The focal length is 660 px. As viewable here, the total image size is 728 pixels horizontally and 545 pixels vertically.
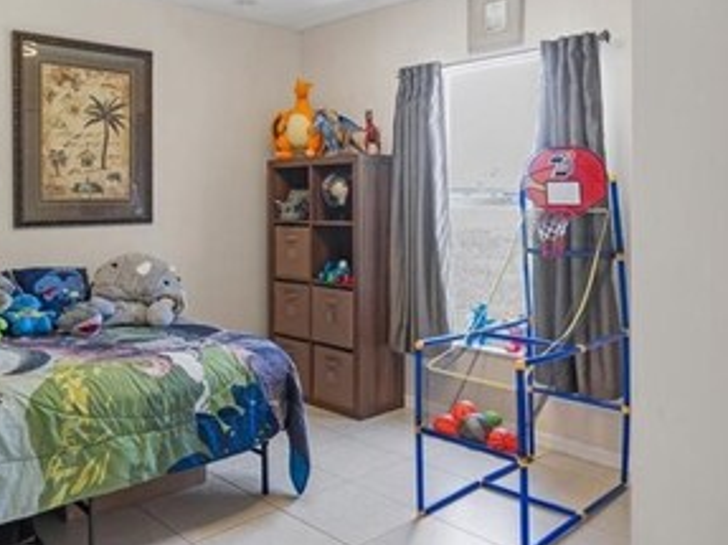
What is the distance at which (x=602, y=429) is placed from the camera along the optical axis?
3.66m

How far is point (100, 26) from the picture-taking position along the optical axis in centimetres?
371

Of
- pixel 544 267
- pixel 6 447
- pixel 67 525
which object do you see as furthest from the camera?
pixel 544 267

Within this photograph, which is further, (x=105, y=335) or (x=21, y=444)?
(x=105, y=335)

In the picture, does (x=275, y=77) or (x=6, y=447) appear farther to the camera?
(x=275, y=77)

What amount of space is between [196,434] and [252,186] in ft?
7.62

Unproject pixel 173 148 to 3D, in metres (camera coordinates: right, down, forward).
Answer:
(-1.28, -0.83, 4.16)

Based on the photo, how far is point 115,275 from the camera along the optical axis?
368 centimetres

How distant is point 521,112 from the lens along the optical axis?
3.82 meters

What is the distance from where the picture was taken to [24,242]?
3534 millimetres

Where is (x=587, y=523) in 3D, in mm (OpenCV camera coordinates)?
(907, 1034, 3047)

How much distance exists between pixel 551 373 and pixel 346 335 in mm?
1240

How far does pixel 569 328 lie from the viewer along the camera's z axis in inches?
134

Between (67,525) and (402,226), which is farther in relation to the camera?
(402,226)

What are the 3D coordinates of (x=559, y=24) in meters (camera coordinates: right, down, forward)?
(1.02, -1.35, 3.55)

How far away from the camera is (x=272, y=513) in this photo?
117 inches

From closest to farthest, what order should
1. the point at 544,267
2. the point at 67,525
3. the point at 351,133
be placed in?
the point at 67,525 → the point at 544,267 → the point at 351,133

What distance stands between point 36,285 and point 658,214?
10.6 feet

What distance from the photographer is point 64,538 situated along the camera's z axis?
266 centimetres

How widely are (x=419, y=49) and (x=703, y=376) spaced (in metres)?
3.38

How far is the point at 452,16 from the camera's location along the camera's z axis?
3.97 meters

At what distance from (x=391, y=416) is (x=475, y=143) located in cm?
179

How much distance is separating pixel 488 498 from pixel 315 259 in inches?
72.7
